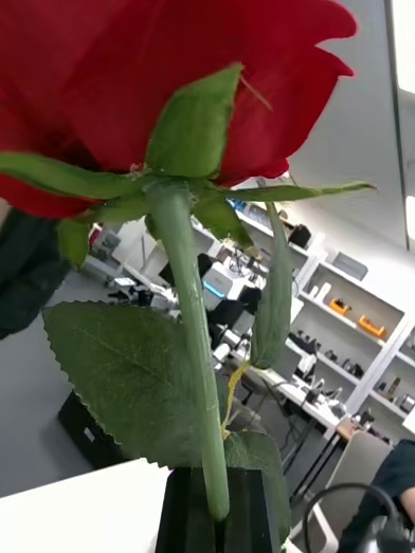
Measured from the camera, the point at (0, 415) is 215.0cm away.
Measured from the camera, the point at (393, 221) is 514.4cm away.
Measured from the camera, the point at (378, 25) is 244.9cm away.
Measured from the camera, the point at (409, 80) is 255.0cm away.
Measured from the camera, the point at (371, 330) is 552.4cm away.
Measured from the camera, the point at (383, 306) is 557.7cm away.
